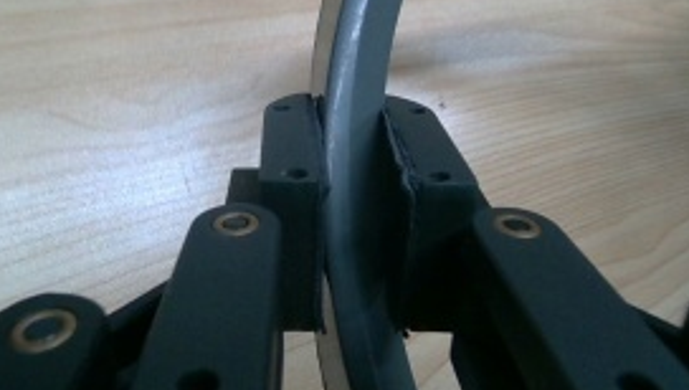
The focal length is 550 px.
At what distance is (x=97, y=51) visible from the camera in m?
0.19

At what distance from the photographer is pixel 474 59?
24.5cm

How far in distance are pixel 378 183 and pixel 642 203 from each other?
0.675 ft

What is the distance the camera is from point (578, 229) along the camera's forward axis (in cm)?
24.2

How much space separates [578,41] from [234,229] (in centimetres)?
24.4

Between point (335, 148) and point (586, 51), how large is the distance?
0.722ft

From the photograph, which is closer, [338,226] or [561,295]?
[561,295]

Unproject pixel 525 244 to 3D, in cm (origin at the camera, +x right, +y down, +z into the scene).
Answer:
(2.4, 0.6, 7.5)

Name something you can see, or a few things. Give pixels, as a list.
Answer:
- grey band (355, 102)

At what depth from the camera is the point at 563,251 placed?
0.241 feet

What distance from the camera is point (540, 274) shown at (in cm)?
6.9

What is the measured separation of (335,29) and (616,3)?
0.25m

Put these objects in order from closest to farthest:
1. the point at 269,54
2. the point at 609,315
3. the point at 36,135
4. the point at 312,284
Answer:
the point at 609,315 → the point at 312,284 → the point at 36,135 → the point at 269,54

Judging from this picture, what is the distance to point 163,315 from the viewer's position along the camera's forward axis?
0.06 meters

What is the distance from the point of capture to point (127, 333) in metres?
0.07

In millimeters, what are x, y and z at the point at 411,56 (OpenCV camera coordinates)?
(28, -59, 233)

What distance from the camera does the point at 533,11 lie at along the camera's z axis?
0.26 metres

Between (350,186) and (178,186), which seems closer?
(350,186)
